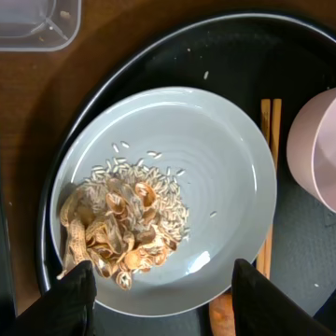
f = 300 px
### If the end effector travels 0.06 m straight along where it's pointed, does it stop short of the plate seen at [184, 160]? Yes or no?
yes

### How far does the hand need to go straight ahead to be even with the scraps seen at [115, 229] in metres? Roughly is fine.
Around 0.11 m forward.

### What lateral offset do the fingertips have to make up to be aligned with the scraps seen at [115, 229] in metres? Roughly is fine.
From here, 0.04 m to the left.

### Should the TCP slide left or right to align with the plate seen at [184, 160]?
Hmm, right.

